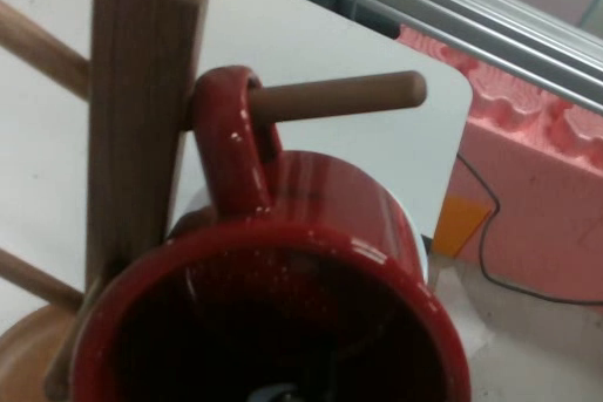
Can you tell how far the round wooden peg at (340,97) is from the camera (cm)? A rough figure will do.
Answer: 18 cm.
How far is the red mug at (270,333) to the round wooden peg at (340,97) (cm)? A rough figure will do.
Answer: 11 cm.
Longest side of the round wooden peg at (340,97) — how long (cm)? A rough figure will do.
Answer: 5 cm.
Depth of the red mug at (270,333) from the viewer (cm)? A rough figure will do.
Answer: 26 cm.
